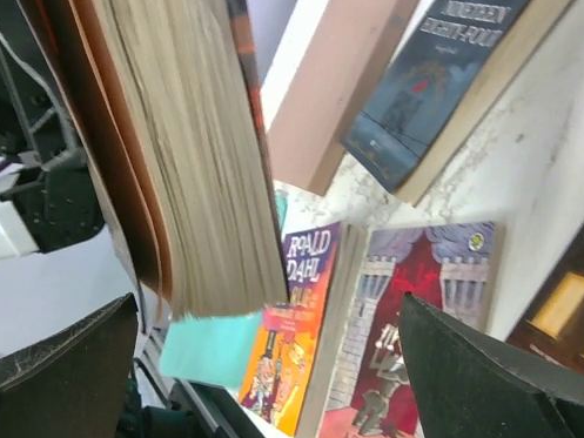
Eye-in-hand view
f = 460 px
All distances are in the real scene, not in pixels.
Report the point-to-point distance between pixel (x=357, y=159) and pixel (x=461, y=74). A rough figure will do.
roughly 12 cm
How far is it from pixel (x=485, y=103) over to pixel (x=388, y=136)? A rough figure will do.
roughly 9 cm
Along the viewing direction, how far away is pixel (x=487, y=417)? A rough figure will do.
roughly 9 cm
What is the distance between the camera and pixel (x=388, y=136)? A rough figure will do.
roughly 43 cm
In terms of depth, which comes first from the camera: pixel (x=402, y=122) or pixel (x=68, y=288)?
pixel (x=402, y=122)
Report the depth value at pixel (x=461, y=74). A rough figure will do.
roughly 38 cm
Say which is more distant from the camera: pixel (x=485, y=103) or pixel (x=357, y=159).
pixel (x=357, y=159)
